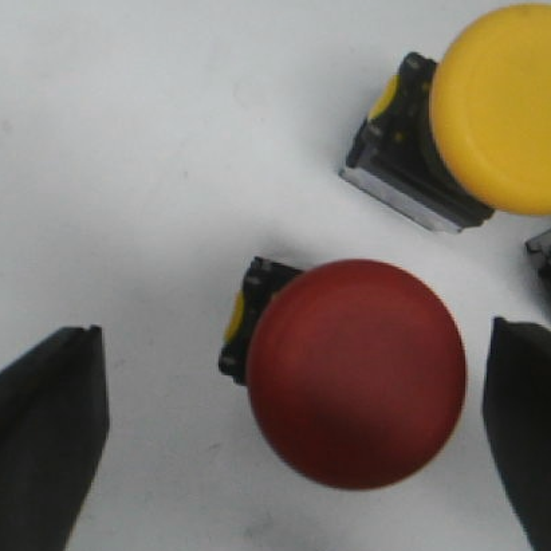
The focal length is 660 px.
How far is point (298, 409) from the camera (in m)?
0.11
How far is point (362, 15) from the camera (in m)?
0.19
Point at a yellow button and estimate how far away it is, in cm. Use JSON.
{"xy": [531, 98], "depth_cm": 11.8}
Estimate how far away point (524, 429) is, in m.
0.10
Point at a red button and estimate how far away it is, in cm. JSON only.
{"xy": [355, 361], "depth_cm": 11.1}
